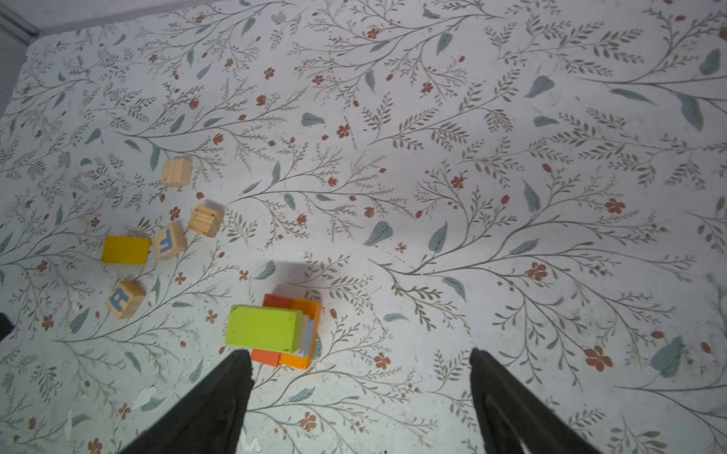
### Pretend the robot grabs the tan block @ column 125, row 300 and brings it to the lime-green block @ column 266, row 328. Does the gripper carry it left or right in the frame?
right

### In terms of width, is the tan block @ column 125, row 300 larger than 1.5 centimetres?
yes

